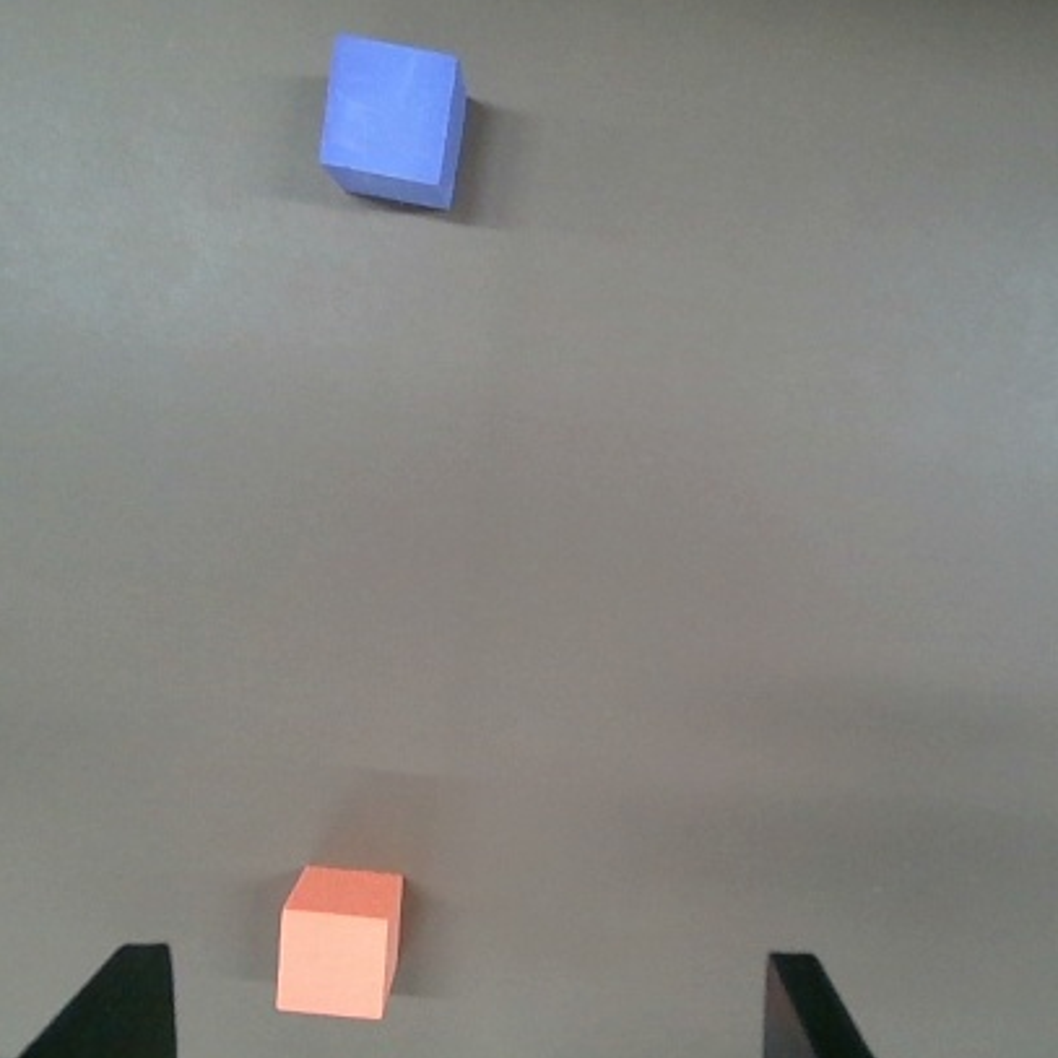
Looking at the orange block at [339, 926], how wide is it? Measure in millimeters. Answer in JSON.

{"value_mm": 64}

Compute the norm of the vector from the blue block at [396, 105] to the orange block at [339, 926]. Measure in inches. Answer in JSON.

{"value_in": 17.1}

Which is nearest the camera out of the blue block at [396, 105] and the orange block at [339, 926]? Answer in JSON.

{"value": "blue block"}

